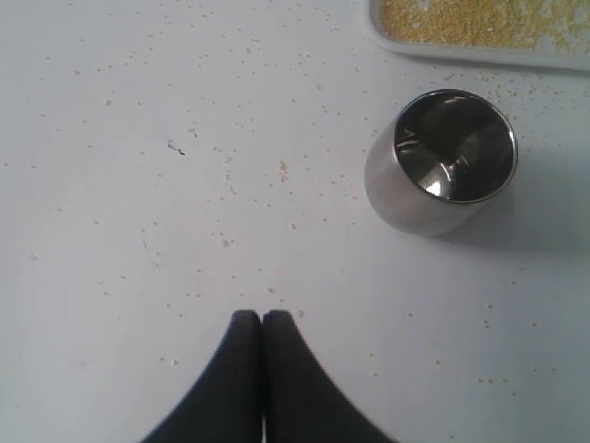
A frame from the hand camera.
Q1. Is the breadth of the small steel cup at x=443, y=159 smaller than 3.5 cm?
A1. No

